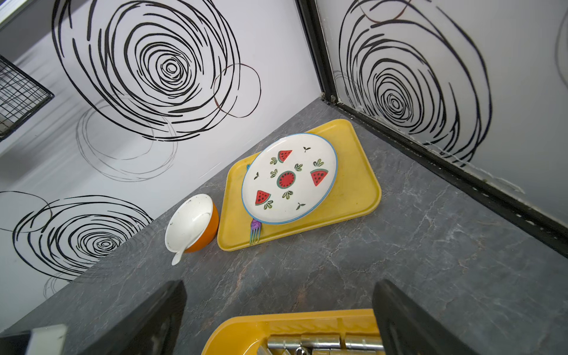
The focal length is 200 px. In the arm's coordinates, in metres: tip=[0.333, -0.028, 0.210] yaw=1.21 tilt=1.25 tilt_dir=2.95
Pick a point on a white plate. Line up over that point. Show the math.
White plate: at (288, 180)
Going straight down, the gripper lands at: (358, 337)
Error right in the image ≈ -0.073 m
Error up in the image ≈ 0.238 m
Image right, in the arm's axes = (cos(yaw), sin(yaw)) = (cos(1.21), sin(1.21)) = (0.353, 0.936)
Image up, in the arm's axes = (-sin(yaw), cos(yaw)) = (-0.936, 0.353)
Move = error right × image right + error up × image up = -0.073 × (0.353, 0.936) + 0.238 × (-0.936, 0.353) = (-0.249, 0.016) m
New position = tip + move = (0.333, -0.028) + (-0.249, 0.016) = (0.084, -0.012) m
Length of the move = √((-0.249)² + 0.016²) = 0.250 m
Already lined up (within 0.02 m)? 0.250 ≥ 0.02, so no
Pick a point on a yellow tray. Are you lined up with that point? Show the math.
Yellow tray: at (352, 200)
Going straight down, the gripper lands at: (358, 337)
Error right in the image ≈ 0.031 m (as if seen from straight overhead; perspective puts the point's pixel left of the landing spot)
Error up in the image ≈ 0.166 m
Image right, in the arm's axes = (cos(yaw), sin(yaw)) = (cos(1.21), sin(1.21)) = (0.353, 0.936)
Image up, in the arm's axes = (-sin(yaw), cos(yaw)) = (-0.936, 0.353)
Move = error right × image right + error up × image up = 0.031 × (0.353, 0.936) + 0.166 × (-0.936, 0.353) = (-0.144, 0.088) m
New position = tip + move = (0.333, -0.028) + (-0.144, 0.088) = (0.189, 0.060) m
Length of the move = √((-0.144)² + 0.088²) = 0.169 m
Lined up (within 0.02 m)? 0.169 ≥ 0.02, so no
